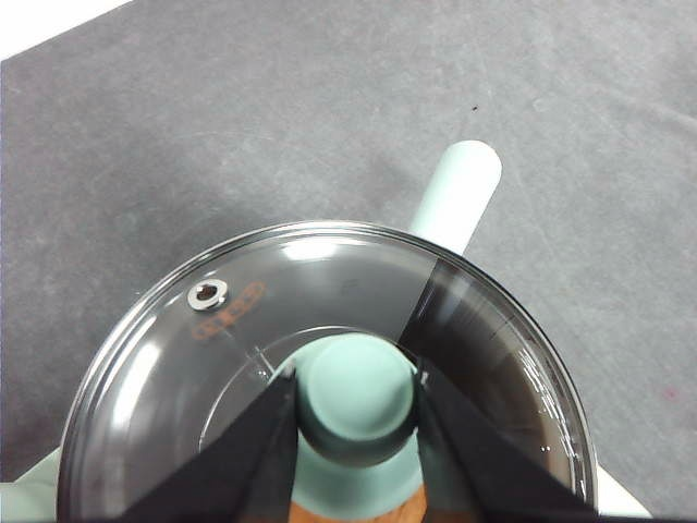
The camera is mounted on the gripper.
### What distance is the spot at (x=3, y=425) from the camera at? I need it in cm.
27.7 centimeters

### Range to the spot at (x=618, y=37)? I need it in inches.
18.6 inches

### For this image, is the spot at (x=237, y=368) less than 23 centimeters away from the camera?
Yes

